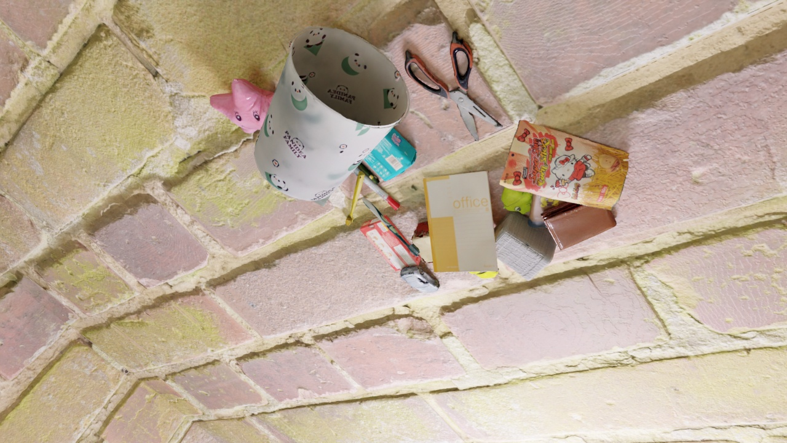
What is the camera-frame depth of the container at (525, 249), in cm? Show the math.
Opposite edges: (497, 225), (549, 262)
Real size across the view: about 13.4 cm
Apparent size = sqrt((549 - 497)^2 + (262 - 225)^2) = 64 px
Focal length: about 560 px
Depth = focal length * real size / apparent size = 560 * 13.4 / 64 = 117.2 cm
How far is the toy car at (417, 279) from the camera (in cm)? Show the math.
Opposite edges: (404, 267), (435, 291)
Real size across the view: about 9.7 cm
Apparent size = sqrt((435 - 404)^2 + (291 - 267)^2) = 39 px
Depth = focal length * real size / apparent size = 560 * 9.7 / 39 = 139.3 cm
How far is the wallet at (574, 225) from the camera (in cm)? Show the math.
Opposite edges: (552, 237), (611, 211)
Real size across the view: about 12.5 cm
Apparent size = sqrt((611 - 552)^2 + (237 - 211)^2) = 64 px
Depth = focal length * real size / apparent size = 560 * 12.5 / 64 = 109.4 cm
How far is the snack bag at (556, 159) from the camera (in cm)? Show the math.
Opposite edges: (508, 152), (623, 187)
Real size across the view: about 21.7 cm
Apparent size = sqrt((623 - 508)^2 + (187 - 152)^2) = 120 px
Depth = focal length * real size / apparent size = 560 * 21.7 / 120 = 101.3 cm
